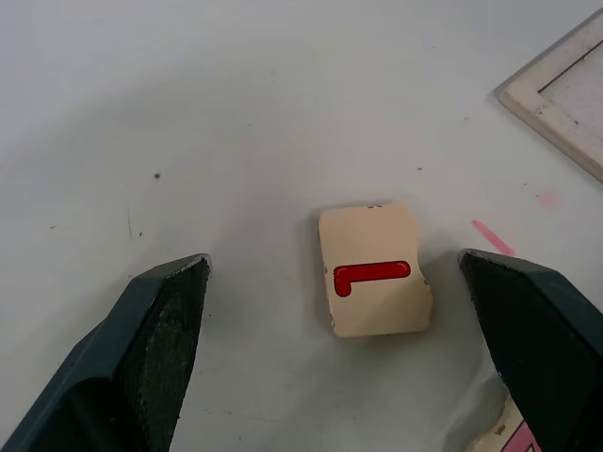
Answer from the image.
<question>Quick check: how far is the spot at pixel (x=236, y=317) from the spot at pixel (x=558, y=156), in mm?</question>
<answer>Just about 111 mm.</answer>
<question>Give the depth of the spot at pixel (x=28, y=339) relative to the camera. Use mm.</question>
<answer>99 mm, roughly.</answer>
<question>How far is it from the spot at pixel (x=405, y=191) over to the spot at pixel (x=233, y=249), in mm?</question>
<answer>It comes to 55 mm.</answer>
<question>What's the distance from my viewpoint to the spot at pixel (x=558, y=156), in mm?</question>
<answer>Around 117 mm.</answer>
